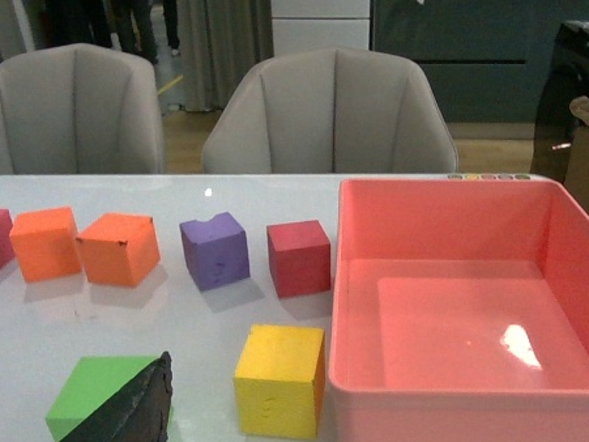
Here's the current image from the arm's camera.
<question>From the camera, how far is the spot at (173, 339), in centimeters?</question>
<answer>52.1</answer>
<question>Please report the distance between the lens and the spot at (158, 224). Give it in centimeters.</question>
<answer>73.5</answer>
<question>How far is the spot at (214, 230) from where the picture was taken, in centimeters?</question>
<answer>58.0</answer>
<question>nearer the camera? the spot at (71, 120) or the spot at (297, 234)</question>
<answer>spot at (297, 234)</answer>
